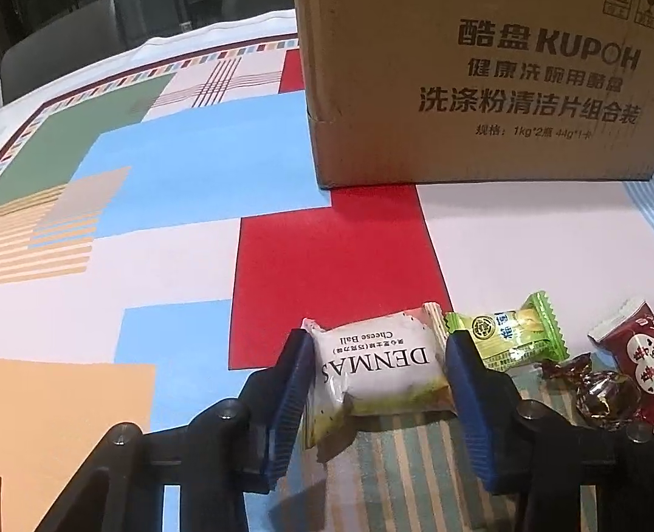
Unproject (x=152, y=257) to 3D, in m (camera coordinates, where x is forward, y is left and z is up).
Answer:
(0.189, 0.096, 0.003)

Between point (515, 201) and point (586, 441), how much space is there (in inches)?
5.97

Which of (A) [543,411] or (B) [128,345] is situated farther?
(B) [128,345]

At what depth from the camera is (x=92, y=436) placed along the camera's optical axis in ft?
0.43

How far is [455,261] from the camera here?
0.547 feet

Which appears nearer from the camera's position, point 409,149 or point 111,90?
point 409,149

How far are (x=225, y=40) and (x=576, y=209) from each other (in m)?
0.47

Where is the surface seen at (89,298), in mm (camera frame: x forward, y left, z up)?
(176, 132, -20)

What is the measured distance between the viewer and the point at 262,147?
24.0 centimetres

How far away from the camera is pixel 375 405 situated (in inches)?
4.49

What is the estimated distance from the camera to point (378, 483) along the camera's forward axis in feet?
0.37

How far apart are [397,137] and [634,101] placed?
139 millimetres

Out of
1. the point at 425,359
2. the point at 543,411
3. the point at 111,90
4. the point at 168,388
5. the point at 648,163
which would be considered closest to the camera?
the point at 543,411

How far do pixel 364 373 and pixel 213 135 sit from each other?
220 millimetres

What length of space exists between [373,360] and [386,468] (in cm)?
4.1

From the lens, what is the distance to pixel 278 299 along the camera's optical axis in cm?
16.5

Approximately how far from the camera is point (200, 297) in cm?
17.0

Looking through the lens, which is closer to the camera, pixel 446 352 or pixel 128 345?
pixel 446 352

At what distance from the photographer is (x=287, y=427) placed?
87 mm

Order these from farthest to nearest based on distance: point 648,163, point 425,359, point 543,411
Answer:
1. point 648,163
2. point 425,359
3. point 543,411

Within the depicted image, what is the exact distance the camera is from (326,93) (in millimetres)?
153

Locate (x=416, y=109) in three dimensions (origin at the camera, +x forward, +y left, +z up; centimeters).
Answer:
(15.9, -4.0, 7.2)

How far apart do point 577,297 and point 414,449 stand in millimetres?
102
